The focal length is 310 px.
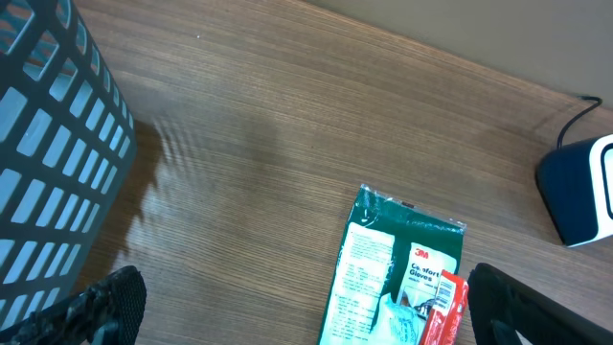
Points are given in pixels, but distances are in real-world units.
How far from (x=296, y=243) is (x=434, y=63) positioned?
1.046 feet

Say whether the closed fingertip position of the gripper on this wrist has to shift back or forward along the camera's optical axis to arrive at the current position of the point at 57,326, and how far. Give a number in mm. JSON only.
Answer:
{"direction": "back", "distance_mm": 31}

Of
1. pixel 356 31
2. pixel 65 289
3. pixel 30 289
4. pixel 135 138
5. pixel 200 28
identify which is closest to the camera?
pixel 30 289

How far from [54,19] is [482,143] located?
1.474 ft

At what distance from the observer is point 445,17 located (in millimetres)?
402

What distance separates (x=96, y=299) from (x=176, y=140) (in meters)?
0.31

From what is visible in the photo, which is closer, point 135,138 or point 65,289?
point 65,289

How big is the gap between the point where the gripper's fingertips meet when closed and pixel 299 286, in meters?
0.25

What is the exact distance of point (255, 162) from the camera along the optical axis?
0.36m

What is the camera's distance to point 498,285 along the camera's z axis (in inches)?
3.03

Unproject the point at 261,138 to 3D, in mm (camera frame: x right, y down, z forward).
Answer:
(-55, -41, 373)

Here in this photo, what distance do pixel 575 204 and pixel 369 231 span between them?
241mm

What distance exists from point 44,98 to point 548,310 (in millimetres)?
241

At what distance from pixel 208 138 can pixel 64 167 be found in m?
0.16

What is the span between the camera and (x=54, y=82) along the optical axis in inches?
7.15

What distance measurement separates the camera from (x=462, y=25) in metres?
0.41

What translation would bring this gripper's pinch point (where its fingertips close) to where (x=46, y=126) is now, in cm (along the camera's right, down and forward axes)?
(-15.5, -6.2, 8.9)

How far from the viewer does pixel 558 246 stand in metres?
0.38

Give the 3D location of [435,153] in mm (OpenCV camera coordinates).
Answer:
(165, -25, 399)

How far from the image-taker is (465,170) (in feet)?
1.30

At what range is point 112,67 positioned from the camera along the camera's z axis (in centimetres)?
37.4

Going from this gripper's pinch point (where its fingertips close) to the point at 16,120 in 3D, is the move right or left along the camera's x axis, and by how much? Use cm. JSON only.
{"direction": "left", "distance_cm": 15.1}

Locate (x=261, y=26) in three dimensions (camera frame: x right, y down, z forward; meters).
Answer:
(-0.062, -0.199, 0.420)

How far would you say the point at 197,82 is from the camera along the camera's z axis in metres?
0.38

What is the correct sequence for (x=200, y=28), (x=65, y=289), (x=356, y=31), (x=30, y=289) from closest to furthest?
(x=30, y=289)
(x=65, y=289)
(x=200, y=28)
(x=356, y=31)

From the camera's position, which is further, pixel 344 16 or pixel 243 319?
pixel 344 16

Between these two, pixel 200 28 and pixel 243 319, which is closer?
pixel 243 319
